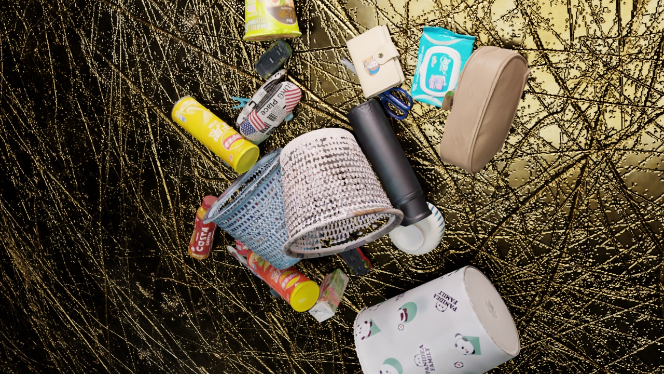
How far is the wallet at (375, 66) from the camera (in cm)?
88.0
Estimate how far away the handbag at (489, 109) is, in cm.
79.5
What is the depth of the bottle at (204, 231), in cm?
120.4
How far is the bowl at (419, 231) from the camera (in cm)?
96.8
